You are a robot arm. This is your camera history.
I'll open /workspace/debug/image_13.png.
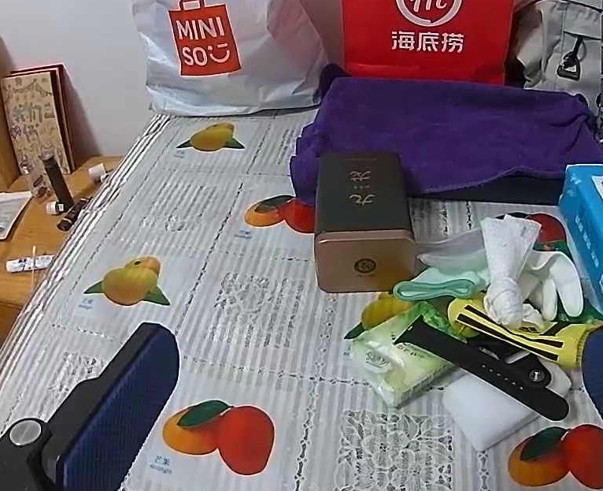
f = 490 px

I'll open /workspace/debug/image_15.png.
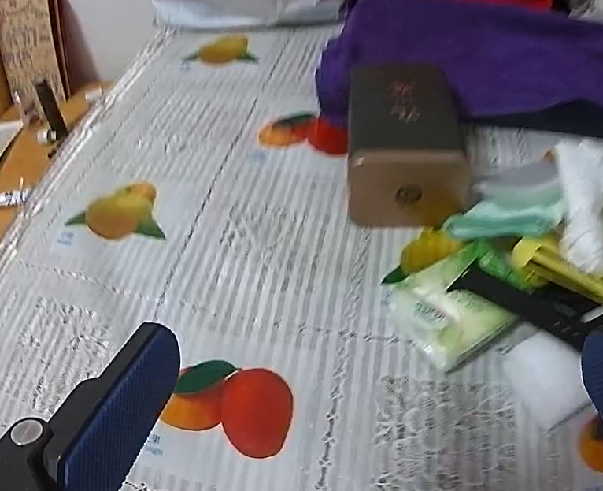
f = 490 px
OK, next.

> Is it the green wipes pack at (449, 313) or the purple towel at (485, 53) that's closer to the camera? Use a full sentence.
In this photo, of the green wipes pack at (449, 313) and the purple towel at (485, 53), the one closer to the camera is the green wipes pack.
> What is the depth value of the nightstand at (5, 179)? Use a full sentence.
Seen from the camera, the nightstand at (5, 179) lies at a depth of 66.8 centimetres.
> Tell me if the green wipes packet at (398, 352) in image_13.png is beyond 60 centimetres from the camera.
No.
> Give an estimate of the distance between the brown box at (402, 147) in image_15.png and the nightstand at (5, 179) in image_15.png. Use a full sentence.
Between the brown box at (402, 147) in image_15.png and the nightstand at (5, 179) in image_15.png, the distance is 65.8 centimetres.
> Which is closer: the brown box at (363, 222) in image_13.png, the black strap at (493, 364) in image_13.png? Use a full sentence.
When the brown box at (363, 222) in image_13.png and the black strap at (493, 364) in image_13.png are compared by distance to the camera, the closer is the black strap.
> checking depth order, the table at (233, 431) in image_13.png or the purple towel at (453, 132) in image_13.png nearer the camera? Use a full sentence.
Of the purple towel at (453, 132) in image_13.png and the table at (233, 431) in image_13.png, the one nearer the lens is the table.
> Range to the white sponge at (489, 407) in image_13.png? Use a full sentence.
The distance between the lens and the white sponge at (489, 407) in image_13.png is 29.4 centimetres.
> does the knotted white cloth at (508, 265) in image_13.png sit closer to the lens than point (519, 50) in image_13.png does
Yes.
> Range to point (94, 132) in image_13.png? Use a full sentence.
Along the camera's viewing axis, point (94, 132) in image_13.png is 91.3 centimetres out.
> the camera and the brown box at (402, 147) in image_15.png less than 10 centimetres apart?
No.
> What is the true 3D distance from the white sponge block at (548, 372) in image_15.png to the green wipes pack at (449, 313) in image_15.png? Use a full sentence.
distance from the white sponge block at (548, 372) in image_15.png to the green wipes pack at (449, 313) in image_15.png is roughly 6.6 centimetres
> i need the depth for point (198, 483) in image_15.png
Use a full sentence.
In camera coordinates, point (198, 483) in image_15.png has a depth of 23.8 centimetres.
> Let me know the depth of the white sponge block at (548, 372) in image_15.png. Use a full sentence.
From the lens, the white sponge block at (548, 372) in image_15.png is about 22.9 centimetres away.
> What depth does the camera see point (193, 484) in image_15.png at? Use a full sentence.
Point (193, 484) in image_15.png sits 23.8 centimetres from the camera.
